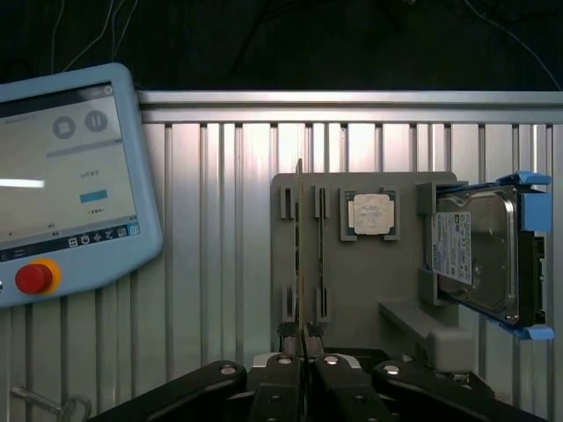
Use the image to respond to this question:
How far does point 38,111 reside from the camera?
360 mm

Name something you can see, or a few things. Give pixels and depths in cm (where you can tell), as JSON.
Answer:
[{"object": "ram", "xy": [300, 246]}, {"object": "teach pendant", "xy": [62, 168], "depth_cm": 36.0}]

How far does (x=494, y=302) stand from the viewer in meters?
0.259

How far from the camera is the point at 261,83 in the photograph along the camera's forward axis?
1204 millimetres

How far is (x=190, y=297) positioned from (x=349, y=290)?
0.178m

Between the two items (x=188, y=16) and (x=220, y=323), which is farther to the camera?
(x=188, y=16)

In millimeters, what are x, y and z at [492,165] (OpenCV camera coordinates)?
(244, -57, 395)

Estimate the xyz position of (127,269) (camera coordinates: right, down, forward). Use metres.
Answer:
(-0.157, 0.055, 0.353)

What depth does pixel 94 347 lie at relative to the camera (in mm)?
388

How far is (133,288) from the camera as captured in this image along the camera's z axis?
389 millimetres

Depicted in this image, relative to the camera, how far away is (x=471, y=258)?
28.9 centimetres

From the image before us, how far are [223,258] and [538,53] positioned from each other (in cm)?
146.6

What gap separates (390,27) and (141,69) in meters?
0.896

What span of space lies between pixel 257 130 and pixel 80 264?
234 millimetres

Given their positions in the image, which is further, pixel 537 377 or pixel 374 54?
pixel 374 54

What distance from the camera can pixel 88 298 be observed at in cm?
38.9

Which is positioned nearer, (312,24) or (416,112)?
(416,112)

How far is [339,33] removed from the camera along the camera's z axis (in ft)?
3.981
